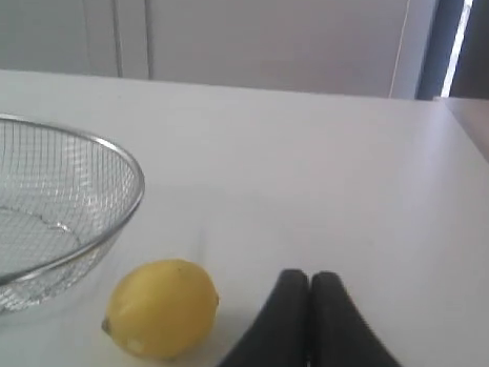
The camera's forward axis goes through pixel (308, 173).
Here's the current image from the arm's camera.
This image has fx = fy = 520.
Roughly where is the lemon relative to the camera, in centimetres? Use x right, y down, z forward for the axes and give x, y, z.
(-8.2, 7.4, 28.9)
